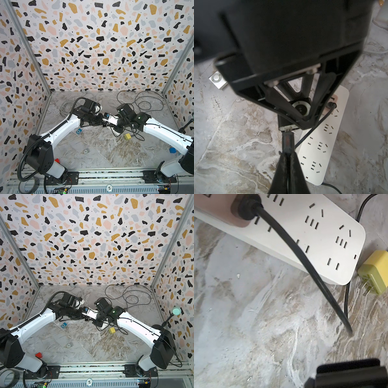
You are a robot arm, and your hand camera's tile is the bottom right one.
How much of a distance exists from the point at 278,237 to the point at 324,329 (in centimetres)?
13.0

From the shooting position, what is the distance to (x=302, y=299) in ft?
0.902

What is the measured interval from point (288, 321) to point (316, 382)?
18.4cm

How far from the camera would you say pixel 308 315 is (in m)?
0.282

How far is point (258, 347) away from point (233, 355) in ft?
0.078

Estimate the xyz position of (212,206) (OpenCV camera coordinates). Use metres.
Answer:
(-0.054, -0.058, 0.180)

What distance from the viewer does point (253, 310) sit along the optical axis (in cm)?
25.3

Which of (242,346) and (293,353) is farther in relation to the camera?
(293,353)

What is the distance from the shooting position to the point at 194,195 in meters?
0.175

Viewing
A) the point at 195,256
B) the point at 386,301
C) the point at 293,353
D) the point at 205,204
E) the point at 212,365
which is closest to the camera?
the point at 205,204

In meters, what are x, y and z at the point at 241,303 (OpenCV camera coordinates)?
(-0.045, 0.010, 0.247)

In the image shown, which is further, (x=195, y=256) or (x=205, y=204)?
(x=195, y=256)

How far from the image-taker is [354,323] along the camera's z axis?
316 mm

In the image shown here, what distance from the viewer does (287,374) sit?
28.3cm

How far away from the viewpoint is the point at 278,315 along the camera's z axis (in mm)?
266

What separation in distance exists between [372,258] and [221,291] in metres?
0.185

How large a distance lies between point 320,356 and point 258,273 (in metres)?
0.127

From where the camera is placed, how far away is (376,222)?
1.001 ft

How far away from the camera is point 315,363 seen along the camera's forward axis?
0.298 metres

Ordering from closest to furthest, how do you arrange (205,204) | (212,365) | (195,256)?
(205,204), (195,256), (212,365)

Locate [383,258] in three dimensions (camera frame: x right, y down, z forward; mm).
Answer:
(125, -40, 289)

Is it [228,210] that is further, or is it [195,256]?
[195,256]

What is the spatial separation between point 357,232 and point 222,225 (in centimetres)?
14.3
